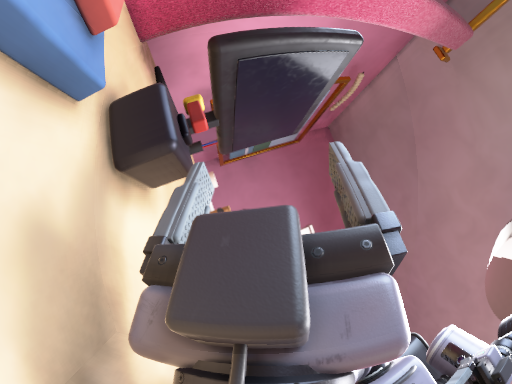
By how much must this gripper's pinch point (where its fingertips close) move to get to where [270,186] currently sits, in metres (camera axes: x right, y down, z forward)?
(0.181, -0.052, 2.536)

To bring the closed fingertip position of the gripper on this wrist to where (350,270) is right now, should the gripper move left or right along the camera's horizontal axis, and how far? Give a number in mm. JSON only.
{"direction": "right", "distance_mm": 21}

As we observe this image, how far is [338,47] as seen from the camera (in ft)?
1.214

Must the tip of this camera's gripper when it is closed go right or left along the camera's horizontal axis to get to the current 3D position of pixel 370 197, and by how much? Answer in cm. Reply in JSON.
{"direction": "right", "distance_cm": 4.8}

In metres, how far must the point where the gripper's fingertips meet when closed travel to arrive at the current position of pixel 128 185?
0.136

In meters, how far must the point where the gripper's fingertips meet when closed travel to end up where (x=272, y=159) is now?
2.642

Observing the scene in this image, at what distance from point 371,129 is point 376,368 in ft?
7.865

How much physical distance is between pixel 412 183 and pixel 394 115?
28.98 inches

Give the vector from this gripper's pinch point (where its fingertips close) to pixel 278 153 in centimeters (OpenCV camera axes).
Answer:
(29.9, -50.8, 262.5)

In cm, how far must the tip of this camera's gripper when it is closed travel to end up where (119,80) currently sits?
22.8

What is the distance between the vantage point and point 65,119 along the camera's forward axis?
0.284 feet

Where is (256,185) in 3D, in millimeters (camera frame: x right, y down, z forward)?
(6, -84, 2672)

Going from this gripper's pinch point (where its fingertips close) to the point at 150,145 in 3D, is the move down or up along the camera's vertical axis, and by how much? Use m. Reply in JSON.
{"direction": "up", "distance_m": 0.019}

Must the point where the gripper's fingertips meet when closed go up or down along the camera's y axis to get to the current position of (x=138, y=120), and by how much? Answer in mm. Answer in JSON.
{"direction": "up", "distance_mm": 43}

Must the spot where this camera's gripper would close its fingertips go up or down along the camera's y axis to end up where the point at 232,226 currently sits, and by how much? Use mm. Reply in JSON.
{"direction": "down", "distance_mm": 29}

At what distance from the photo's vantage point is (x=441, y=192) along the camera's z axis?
1.393m

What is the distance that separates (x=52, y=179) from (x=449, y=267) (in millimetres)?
2626

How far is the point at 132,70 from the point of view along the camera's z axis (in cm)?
26.5

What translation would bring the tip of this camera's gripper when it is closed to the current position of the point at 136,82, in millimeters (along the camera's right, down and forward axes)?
(-217, -171, 125)

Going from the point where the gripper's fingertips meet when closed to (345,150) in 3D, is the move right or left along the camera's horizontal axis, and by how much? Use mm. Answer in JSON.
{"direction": "right", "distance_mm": 51}
